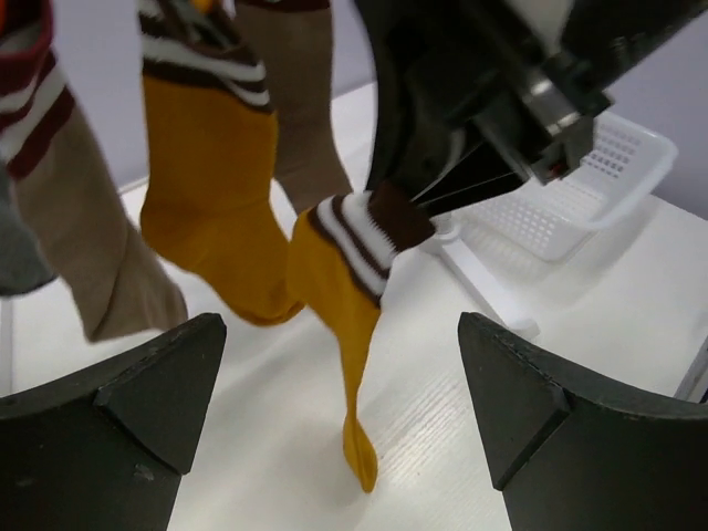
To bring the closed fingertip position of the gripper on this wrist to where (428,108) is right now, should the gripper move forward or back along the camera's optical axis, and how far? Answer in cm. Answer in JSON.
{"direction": "back", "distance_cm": 3.8}

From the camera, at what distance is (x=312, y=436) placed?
411 mm

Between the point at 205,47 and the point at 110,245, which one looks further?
the point at 110,245

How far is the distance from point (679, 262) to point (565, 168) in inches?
21.34

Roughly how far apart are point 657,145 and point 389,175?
579 millimetres

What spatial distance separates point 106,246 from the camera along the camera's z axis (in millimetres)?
265

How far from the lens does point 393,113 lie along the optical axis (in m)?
0.15

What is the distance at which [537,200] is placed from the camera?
50.2 centimetres

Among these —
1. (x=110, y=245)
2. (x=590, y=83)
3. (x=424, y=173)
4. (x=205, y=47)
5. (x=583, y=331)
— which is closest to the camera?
(x=590, y=83)

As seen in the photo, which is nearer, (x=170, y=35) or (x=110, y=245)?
(x=170, y=35)

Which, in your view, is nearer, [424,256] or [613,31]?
[613,31]

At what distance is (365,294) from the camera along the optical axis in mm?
183

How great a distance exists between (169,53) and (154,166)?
0.08 m

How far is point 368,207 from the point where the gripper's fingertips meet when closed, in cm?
4.8

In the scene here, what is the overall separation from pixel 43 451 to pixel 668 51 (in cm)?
79.3

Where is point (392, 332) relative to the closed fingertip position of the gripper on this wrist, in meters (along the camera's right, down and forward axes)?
(0.045, 0.052, 0.340)

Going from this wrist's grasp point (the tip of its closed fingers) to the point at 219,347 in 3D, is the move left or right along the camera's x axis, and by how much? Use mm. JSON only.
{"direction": "left", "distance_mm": 40}

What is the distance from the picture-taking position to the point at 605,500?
6.6 centimetres

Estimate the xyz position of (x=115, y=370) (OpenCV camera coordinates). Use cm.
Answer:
(-5.2, 2.1, 9.2)

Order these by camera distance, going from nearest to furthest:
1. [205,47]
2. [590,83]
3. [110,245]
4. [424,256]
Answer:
[590,83] < [205,47] < [110,245] < [424,256]

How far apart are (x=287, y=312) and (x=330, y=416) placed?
0.365 feet

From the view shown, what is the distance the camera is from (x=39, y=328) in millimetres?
480

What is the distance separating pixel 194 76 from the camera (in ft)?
0.74

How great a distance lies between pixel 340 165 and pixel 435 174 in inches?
11.04

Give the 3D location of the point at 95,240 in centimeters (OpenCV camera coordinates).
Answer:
(-15.5, -1.8, 25.4)

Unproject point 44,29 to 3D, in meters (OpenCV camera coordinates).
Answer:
(-0.134, -0.104, 0.184)

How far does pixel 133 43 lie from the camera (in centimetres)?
56.4
